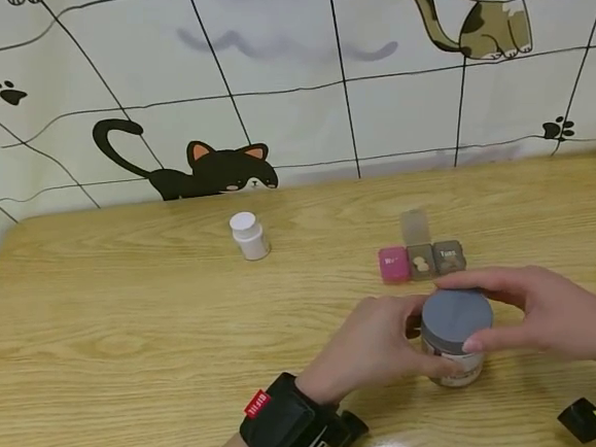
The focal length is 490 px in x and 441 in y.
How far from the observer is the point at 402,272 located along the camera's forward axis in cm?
49.1

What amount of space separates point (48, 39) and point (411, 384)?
463mm

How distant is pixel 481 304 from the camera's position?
13.76 inches

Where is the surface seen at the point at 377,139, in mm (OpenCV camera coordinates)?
(93, -107, 567)

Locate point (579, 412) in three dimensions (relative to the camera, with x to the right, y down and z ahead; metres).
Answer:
(0.201, 0.150, 0.328)

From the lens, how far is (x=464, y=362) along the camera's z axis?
0.363m

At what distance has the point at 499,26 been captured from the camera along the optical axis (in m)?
0.448

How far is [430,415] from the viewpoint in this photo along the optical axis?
1.329 feet

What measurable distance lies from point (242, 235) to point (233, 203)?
0.115 m

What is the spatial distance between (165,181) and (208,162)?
7.2 cm

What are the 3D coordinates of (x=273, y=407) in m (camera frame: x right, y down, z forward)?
(-0.017, 0.143, 0.336)

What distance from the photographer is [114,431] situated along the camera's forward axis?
18.11 inches

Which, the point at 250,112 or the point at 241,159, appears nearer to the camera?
the point at 250,112

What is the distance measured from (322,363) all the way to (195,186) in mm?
373

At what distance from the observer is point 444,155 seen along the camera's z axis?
0.588m

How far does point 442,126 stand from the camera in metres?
0.548

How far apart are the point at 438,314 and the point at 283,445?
0.148m

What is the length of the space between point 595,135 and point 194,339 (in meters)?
0.508

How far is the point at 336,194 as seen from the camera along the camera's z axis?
0.614 metres
